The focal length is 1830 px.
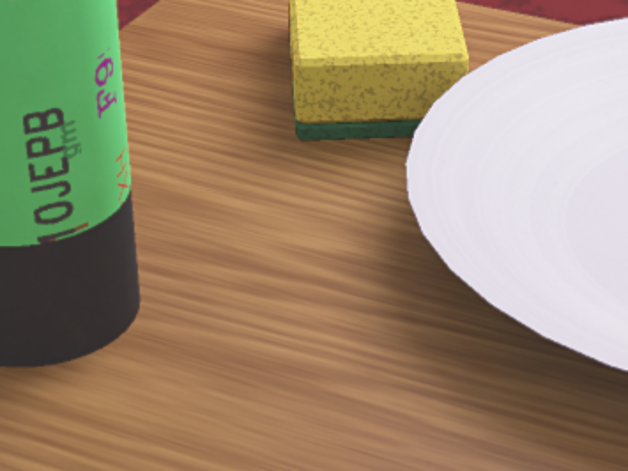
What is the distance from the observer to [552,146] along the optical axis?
1.942 feet

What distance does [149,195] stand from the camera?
58.8cm

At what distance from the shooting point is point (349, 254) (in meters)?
0.556

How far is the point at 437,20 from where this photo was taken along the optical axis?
62.3cm

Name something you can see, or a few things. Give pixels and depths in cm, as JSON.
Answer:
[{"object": "sponge", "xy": [370, 41], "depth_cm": 61.0}]

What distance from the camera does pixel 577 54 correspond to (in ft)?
2.044

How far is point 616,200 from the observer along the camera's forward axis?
0.572 m

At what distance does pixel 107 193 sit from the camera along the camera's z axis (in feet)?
1.630
